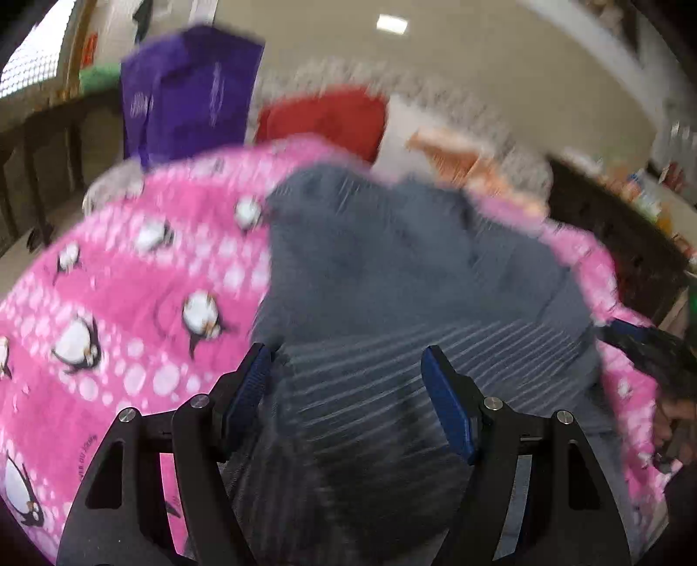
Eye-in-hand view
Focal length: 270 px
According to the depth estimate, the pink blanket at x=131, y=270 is nineteen centimetres from the camera.
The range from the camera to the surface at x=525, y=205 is sixty-four centimetres.
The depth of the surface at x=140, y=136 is forty-two centimetres.
